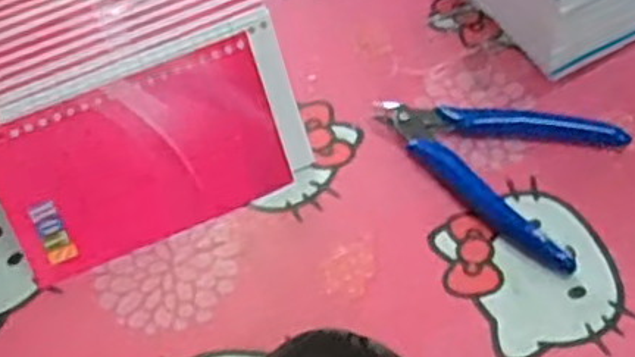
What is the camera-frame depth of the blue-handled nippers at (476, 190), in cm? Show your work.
Edges: (380, 105), (573, 273)
True size across the view ≈ 12.7 cm
Apparent size = sqrt((573 - 380)^2 + (273 - 105)^2) = 256 px
Focal length ≈ 920 px
Depth = focal length * true size / apparent size = 920 * 12.7 / 256 = 45.6 cm
